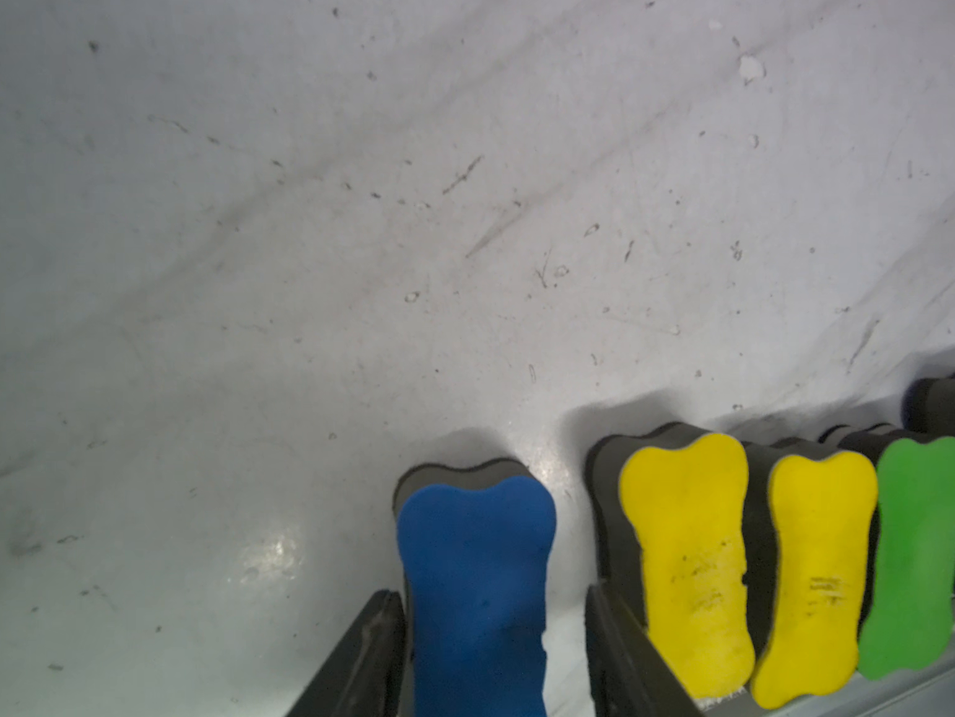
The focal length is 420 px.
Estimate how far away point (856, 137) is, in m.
0.123
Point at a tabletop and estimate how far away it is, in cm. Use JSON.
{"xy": [188, 316], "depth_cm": 9.0}
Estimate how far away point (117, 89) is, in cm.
8.2
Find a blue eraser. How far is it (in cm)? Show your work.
Pixel: (475, 639)
Edge pixels: (407, 598), (545, 598)
Apparent span = 545 - 407 = 138 px
True span ~ 3.1 cm
Distance = focal length * true span / apparent span = 420 * 3.1 / 138 = 9.4 cm
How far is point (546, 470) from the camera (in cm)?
11.4
